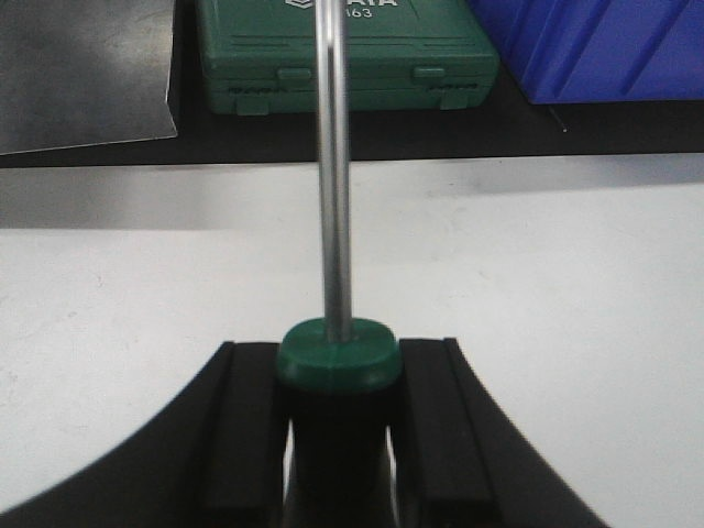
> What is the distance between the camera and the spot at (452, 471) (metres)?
About 0.072 m
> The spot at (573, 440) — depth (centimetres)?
About 46.7 cm
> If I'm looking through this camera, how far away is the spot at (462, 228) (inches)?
About 24.0 in
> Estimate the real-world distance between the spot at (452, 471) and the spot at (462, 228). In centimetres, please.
About 55.4 cm
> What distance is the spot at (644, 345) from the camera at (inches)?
About 21.2 in
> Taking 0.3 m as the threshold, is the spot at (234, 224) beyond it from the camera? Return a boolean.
True
